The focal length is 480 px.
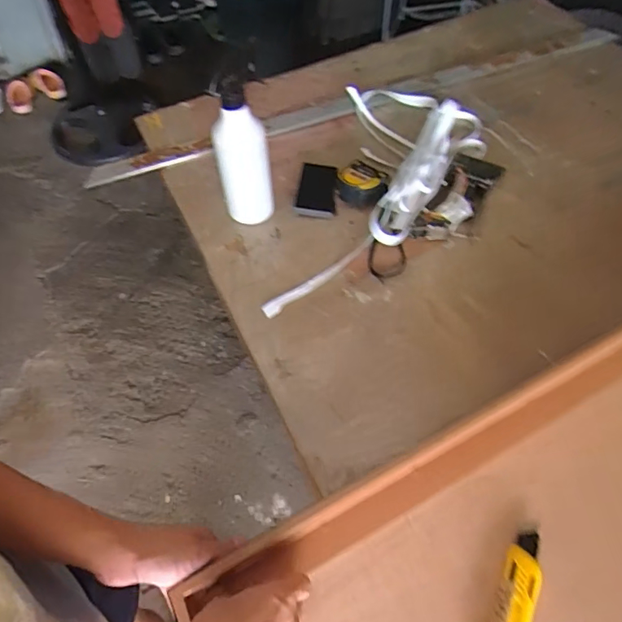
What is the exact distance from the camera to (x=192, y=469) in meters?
1.288

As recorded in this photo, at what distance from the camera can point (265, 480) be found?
1255mm

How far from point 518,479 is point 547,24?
0.942 m

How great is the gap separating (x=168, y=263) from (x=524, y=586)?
1488mm

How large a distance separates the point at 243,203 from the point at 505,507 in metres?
0.503

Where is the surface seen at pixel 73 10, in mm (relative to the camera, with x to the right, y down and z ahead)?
(-865, -1097, 1754)

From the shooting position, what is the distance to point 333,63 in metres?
0.922

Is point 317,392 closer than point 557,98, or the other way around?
point 317,392

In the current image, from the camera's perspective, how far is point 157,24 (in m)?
2.232

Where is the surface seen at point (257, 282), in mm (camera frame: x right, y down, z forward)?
(-74, -39, 666)

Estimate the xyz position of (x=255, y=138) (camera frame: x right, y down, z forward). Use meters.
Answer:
(-0.070, -0.216, 0.604)

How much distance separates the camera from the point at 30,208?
181.0 centimetres

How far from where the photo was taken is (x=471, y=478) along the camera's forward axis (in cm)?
50.0

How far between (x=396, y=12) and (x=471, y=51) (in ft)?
5.197

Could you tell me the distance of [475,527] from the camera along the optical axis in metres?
0.475

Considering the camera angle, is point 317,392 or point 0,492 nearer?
point 0,492

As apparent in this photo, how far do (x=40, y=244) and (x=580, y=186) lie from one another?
1.639 m

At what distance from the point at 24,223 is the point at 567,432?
72.16 inches

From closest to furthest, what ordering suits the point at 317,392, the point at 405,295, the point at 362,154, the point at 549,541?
the point at 549,541
the point at 317,392
the point at 405,295
the point at 362,154

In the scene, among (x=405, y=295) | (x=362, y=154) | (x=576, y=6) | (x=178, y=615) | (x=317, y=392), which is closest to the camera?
(x=178, y=615)

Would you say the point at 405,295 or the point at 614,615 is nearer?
the point at 614,615

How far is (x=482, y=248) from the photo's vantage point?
2.212 feet

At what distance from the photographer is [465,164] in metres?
0.738
